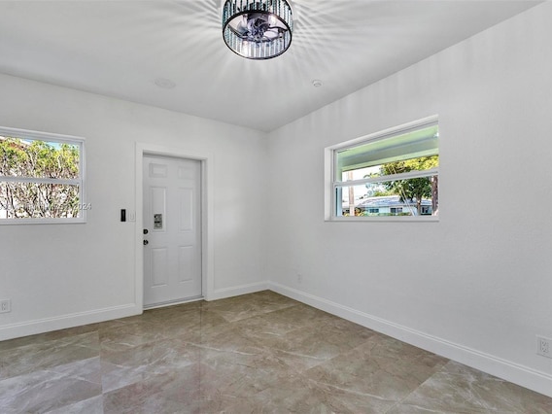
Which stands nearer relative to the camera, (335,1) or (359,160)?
(335,1)

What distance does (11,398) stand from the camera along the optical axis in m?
1.86

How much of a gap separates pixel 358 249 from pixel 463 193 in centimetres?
120

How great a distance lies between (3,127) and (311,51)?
3.04 m

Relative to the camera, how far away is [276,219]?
444 centimetres

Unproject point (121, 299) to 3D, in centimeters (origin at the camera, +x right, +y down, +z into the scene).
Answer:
(-182, 110, 336)

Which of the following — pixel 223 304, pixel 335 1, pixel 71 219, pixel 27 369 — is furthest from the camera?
pixel 223 304

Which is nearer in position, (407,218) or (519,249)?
(519,249)

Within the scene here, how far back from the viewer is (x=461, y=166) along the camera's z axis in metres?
2.30

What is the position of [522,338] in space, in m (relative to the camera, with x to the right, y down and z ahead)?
(1.72, 0.92, 1.96)

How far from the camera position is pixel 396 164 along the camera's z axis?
290 cm

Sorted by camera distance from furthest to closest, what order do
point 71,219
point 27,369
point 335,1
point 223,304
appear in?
point 223,304
point 71,219
point 27,369
point 335,1

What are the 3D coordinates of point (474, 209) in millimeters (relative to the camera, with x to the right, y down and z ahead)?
(1561, 19, 2213)

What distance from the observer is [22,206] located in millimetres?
2930

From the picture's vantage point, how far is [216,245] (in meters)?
4.10

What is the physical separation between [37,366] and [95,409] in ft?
2.96

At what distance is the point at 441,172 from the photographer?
2.44 metres

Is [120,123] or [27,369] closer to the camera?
[27,369]

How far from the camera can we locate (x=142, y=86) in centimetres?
309

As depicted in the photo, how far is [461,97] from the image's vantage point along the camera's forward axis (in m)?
2.31

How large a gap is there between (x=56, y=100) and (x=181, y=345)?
2855 mm

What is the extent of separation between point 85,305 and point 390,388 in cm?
313

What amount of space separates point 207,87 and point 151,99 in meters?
0.82
